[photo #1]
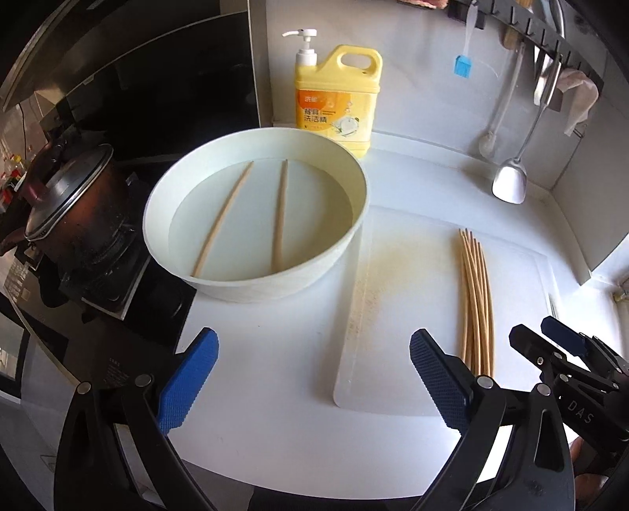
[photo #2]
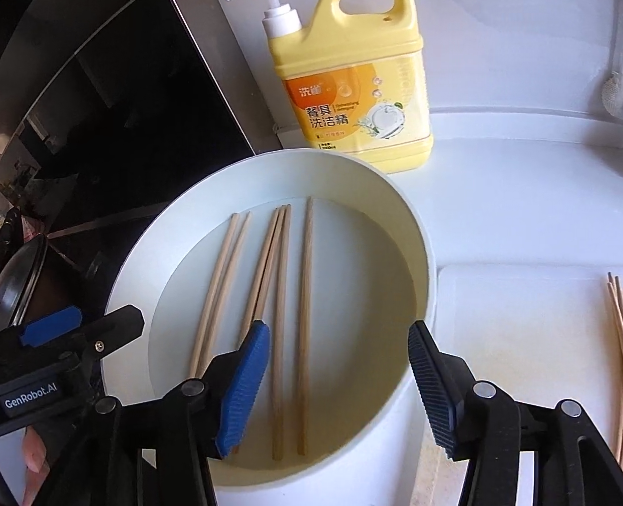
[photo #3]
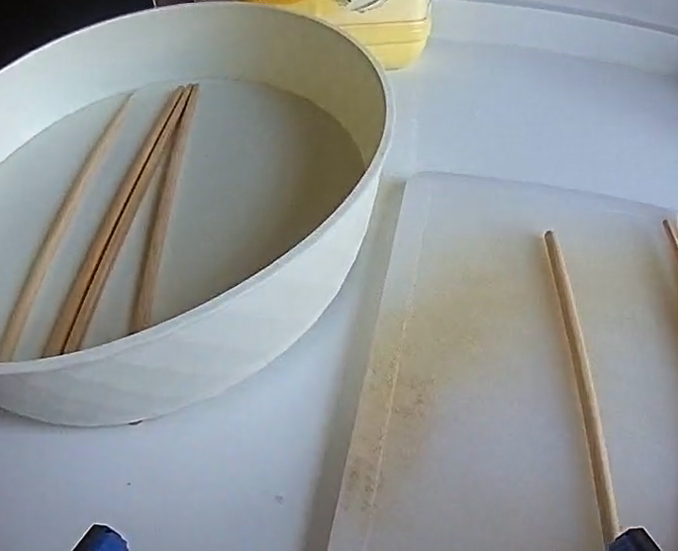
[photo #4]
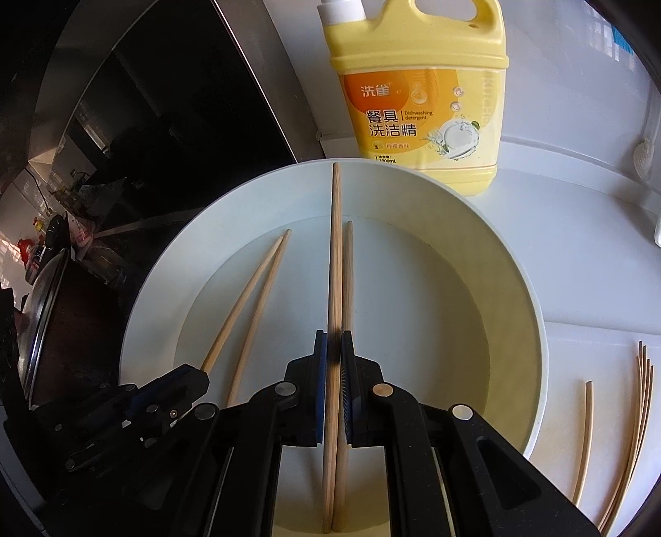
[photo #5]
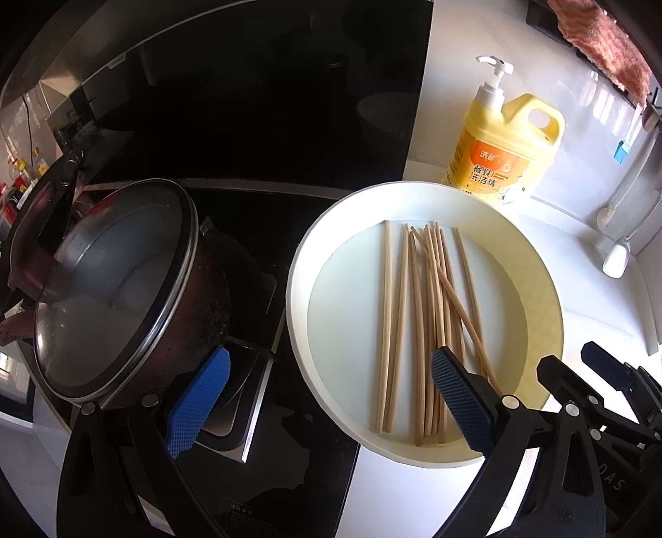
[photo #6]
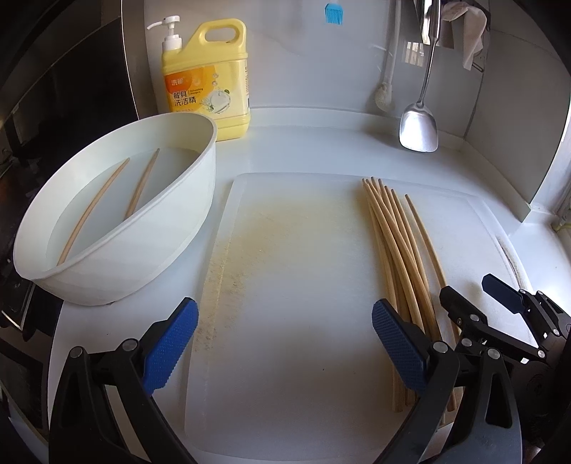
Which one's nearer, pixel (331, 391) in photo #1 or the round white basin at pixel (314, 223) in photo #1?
pixel (331, 391) in photo #1
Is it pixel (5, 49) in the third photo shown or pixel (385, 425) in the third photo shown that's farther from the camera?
pixel (5, 49) in the third photo shown
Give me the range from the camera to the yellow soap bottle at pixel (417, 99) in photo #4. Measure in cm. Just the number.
14.2
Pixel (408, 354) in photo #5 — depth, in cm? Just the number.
22.5
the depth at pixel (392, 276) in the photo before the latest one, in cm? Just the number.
26.7
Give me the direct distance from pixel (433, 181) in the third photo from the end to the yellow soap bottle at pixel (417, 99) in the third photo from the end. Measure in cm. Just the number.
6.9
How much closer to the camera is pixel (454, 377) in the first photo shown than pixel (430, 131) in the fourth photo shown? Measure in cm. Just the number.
9.7
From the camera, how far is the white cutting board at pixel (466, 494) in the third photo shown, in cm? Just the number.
22.0
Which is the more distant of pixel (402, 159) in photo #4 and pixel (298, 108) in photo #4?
pixel (298, 108) in photo #4
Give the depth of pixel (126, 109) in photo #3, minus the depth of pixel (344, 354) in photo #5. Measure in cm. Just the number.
15.6
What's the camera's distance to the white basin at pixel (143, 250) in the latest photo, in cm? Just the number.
12.9
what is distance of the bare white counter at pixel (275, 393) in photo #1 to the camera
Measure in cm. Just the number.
21.6
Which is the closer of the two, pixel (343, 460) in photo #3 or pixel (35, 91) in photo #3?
pixel (343, 460) in photo #3
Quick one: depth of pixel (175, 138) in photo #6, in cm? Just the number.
27.1
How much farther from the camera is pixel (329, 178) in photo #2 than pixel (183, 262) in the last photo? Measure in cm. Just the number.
10.1
